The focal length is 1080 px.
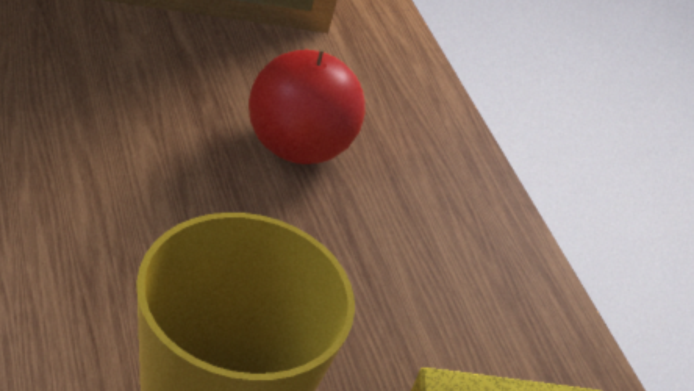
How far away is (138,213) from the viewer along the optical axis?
60.8 cm

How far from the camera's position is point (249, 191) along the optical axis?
0.641 meters

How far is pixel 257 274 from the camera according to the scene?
493mm

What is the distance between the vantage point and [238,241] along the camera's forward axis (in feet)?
1.582

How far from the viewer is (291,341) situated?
1.639 ft

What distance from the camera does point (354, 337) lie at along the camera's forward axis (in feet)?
1.897

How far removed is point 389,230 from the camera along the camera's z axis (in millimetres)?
645
